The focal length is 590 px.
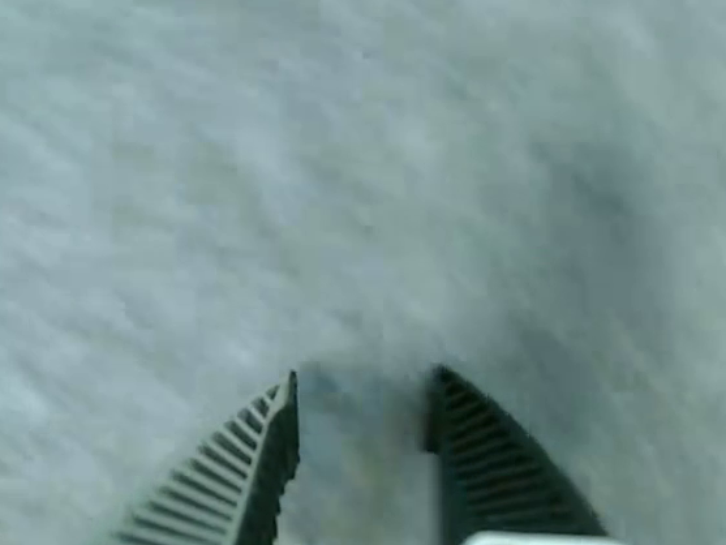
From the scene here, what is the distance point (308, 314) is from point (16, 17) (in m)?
0.08

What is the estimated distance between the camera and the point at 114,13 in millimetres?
116

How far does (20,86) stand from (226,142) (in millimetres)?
42

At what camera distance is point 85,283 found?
12.7 centimetres

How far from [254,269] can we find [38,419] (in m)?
0.06

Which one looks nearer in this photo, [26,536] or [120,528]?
[120,528]

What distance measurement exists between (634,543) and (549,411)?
0.04m

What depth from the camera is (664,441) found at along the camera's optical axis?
0.14 metres

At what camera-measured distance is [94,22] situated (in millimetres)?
116

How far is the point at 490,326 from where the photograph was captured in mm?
132

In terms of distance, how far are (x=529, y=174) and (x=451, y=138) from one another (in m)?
0.02

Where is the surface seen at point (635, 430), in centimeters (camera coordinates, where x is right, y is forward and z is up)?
(6.3, 13.8, -3.7)

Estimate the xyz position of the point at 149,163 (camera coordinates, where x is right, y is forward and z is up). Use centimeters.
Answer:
(-4.4, 12.2, 2.2)

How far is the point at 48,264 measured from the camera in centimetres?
12.6

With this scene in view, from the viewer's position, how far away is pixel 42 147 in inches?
4.74

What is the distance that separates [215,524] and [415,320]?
0.06m

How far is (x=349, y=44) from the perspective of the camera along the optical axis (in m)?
0.12

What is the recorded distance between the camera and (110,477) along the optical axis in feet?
0.45

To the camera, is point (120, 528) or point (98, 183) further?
point (98, 183)

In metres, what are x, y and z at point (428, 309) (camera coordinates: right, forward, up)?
(0.014, 0.130, -0.008)
